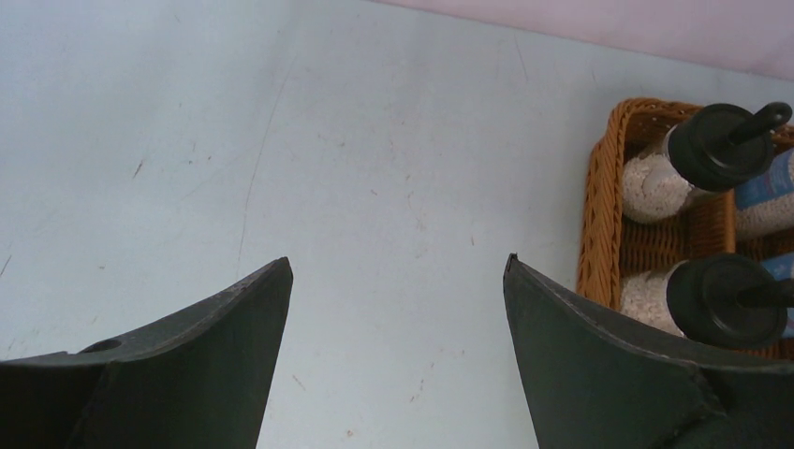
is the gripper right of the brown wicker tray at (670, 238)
Nope.
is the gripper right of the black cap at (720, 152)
Nope.
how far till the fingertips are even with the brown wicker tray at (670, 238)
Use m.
Approximately 0.147 meters.
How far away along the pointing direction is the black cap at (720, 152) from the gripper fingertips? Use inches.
Approximately 5.5 inches.
